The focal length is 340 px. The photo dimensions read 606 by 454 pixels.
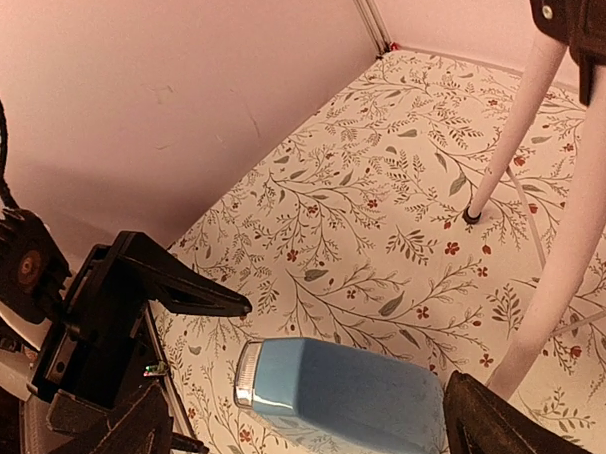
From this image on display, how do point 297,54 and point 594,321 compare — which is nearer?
point 594,321

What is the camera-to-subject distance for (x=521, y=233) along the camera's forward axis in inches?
12.39

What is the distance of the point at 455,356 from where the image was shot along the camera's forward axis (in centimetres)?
28.4

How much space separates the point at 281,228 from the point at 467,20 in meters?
0.481

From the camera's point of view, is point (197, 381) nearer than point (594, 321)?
No

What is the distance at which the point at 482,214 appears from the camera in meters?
0.353

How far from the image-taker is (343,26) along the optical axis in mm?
650

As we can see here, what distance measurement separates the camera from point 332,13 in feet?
2.036

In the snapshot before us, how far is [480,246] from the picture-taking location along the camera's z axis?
33.3cm

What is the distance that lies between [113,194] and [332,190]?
0.412 meters

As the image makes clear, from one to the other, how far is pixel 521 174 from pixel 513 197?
0.121 ft

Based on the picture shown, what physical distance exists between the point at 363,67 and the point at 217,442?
782 mm

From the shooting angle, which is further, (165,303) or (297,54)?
(297,54)

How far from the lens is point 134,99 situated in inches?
20.29

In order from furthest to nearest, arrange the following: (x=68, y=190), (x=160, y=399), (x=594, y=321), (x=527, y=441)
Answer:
(x=68, y=190) > (x=594, y=321) > (x=160, y=399) > (x=527, y=441)

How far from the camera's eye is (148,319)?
0.522 m

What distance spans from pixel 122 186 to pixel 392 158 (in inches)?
18.99

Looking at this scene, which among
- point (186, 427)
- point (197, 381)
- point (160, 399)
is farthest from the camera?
point (197, 381)

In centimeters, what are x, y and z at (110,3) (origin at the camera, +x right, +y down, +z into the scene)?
(-30.9, -35.8, 40.5)

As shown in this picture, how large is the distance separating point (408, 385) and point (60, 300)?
0.204 meters

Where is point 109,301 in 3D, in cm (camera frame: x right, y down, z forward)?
(-10.9, 4.2, 16.8)

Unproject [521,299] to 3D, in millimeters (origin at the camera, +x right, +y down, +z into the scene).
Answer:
(212, 70, 279)

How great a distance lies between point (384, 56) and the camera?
64.8cm
